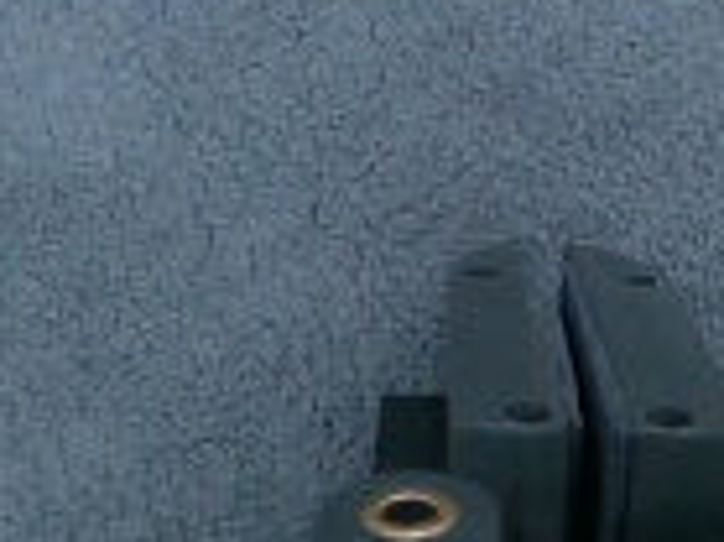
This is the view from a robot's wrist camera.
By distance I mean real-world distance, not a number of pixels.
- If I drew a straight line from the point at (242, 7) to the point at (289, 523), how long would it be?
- Approx. 0.057m.
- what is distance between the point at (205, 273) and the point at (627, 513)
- Approx. 0.045m.
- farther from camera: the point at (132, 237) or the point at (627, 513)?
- The point at (132, 237).
